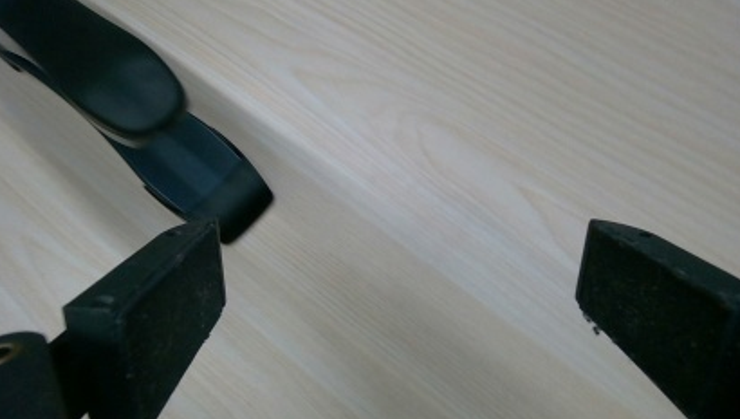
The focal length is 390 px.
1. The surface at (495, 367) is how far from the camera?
approximately 192 millimetres
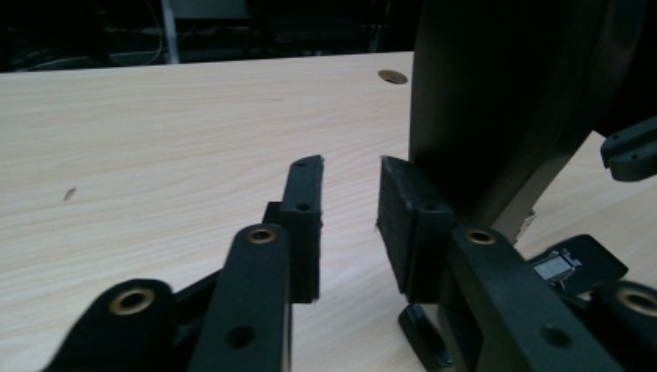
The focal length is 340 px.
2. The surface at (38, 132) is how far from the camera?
approximately 322 millimetres
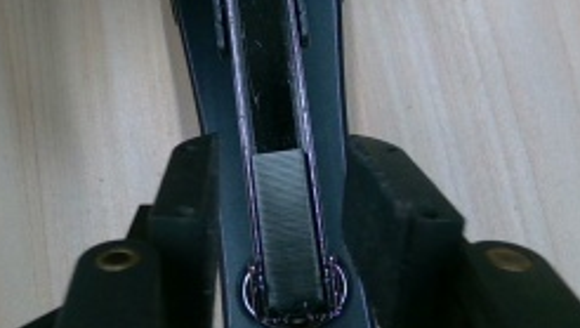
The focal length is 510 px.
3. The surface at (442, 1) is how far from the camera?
approximately 167 millimetres
